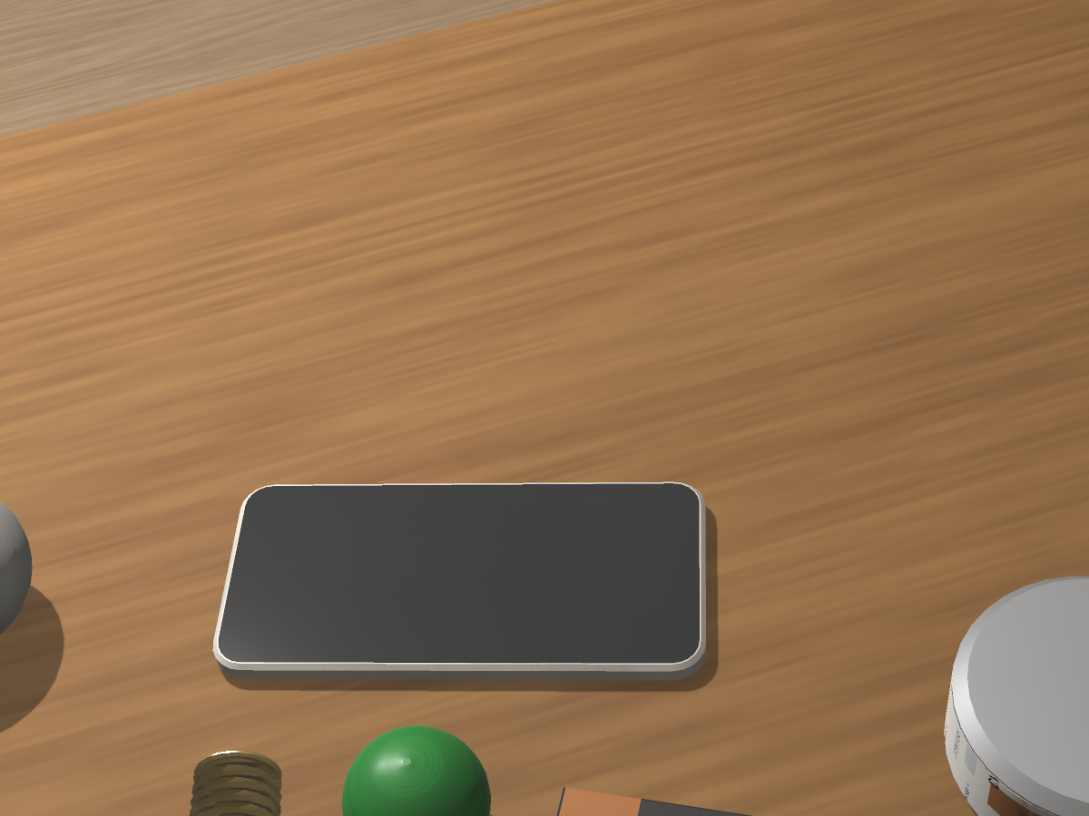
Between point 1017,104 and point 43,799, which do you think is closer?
point 43,799

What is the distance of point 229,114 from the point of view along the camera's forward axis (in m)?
0.797

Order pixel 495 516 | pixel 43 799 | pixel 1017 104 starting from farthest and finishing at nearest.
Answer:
pixel 1017 104
pixel 495 516
pixel 43 799

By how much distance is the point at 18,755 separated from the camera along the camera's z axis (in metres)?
0.592

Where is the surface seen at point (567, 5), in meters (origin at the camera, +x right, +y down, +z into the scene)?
(0.010, -0.176, 0.830)

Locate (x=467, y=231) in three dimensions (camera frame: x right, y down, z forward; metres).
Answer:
(-0.030, -0.069, 0.738)

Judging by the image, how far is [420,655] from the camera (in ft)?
1.956

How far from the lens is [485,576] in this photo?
0.615 meters

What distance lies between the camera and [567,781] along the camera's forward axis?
22.49 inches

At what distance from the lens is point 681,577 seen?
60.9cm

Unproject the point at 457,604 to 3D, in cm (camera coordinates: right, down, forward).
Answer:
(-2.8, 6.3, 60.8)

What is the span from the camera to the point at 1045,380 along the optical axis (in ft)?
2.179

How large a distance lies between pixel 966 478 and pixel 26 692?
316mm

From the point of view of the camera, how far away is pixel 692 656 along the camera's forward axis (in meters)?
0.588

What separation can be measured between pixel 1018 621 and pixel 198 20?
151.9 centimetres

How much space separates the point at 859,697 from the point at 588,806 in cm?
10.7

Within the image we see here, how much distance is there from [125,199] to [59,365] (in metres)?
0.092

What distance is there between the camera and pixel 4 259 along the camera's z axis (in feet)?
2.451

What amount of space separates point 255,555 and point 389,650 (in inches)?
2.44

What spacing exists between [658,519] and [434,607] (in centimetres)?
8.0

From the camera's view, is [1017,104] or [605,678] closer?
[605,678]

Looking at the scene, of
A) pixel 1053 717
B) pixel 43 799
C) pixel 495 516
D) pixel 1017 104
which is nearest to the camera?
pixel 1053 717
